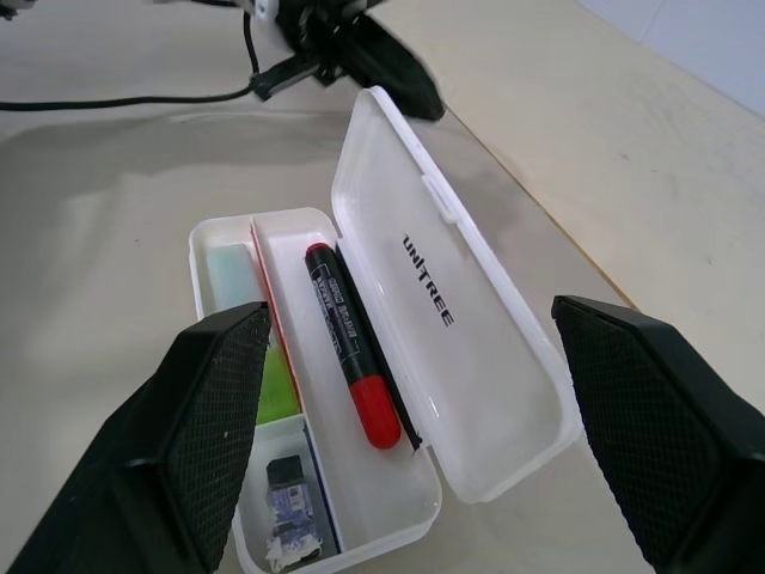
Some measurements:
### What's the actual width across the red marker?
1.7 cm

### From the camera's point of view, which is nearer: the red marker or the small grey block?
the small grey block

